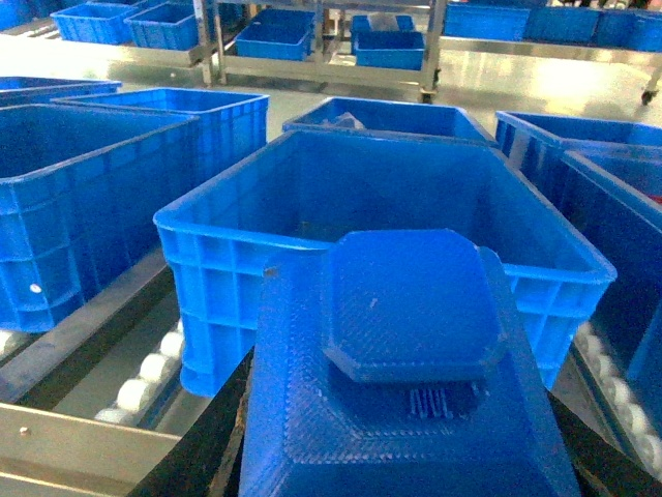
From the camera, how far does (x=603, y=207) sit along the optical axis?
0.497 m

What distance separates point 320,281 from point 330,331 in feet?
0.036

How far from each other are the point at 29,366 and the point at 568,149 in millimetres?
722

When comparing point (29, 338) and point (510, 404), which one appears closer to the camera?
point (510, 404)

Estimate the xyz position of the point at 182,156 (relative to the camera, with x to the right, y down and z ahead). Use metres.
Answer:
(-0.253, -0.163, 0.666)

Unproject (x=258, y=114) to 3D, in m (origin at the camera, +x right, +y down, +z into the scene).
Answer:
(-0.204, -0.357, 1.030)

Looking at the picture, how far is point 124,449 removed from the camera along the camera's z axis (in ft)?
1.047

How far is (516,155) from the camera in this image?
84.7 centimetres

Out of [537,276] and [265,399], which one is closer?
[265,399]

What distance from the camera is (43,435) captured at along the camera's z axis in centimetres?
32.6

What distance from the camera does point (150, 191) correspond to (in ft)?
1.879

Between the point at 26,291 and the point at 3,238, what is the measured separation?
0.190 feet

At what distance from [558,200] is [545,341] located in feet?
1.385

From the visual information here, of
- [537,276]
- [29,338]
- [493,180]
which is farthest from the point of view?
[493,180]

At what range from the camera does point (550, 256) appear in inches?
13.72

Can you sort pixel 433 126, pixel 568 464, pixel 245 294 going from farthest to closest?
pixel 433 126 > pixel 245 294 > pixel 568 464

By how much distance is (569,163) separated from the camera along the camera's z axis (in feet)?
1.967

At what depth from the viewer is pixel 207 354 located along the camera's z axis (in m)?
0.340

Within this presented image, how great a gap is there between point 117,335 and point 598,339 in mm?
536

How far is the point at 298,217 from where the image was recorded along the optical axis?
700 mm

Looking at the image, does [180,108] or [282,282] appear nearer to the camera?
[282,282]

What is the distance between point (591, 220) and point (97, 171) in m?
0.589

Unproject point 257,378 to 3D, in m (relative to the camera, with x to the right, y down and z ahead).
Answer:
(-0.013, 0.019, 0.066)
